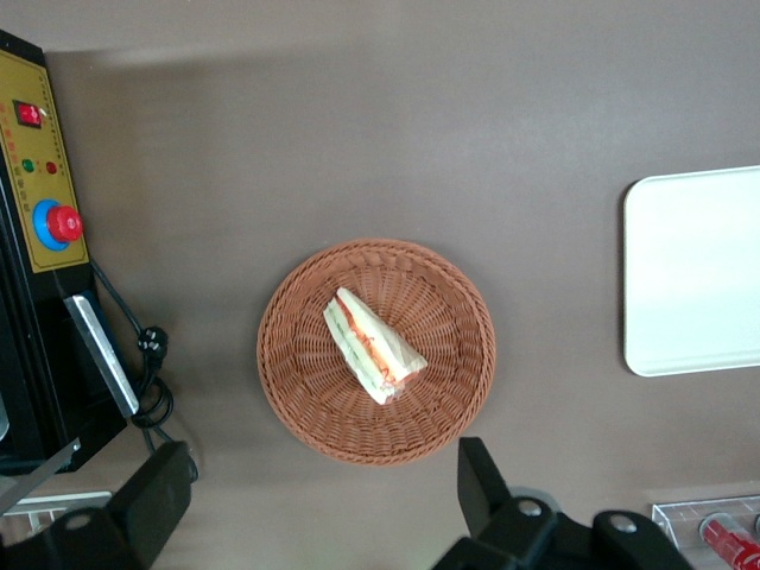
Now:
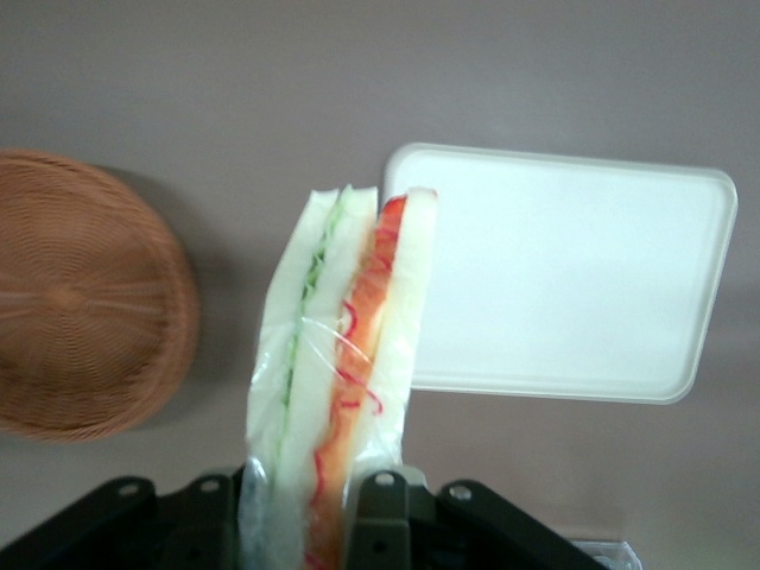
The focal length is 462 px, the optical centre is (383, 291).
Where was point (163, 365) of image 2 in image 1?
[461, 390]
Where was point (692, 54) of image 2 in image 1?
out of view
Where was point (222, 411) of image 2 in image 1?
[499, 421]
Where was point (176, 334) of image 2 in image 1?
[471, 363]
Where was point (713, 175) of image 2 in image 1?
out of view
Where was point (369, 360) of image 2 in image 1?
out of view
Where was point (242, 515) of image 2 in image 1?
on the gripper
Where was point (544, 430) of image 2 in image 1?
out of view
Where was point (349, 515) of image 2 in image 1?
on the gripper
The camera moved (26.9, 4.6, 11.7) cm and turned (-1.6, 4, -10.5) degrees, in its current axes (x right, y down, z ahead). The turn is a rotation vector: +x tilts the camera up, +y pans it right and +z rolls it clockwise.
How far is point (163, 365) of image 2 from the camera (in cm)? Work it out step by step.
Same point in image 1: (461, 390)
Lens distortion: small
Without the rotation = (461, 390) rotated by (1.6, -4, 10.5) degrees = (410, 385)
Disparity in x = 410 − 163 = 247 px
Pixels from centre = 410 − 383 = 27 px
Depth = (focal length × move right − pixels from centre × move ahead) / disparity = (462 × 26.9 − 27 × 11.7) / 247 = (12427.8 − 315.9) / 247 = 12111.9 / 247 = 49.0 cm
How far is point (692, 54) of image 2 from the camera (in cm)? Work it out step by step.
Same point in image 1: out of view, so can't triangulate
Estimated depth ≈ 46.5 cm
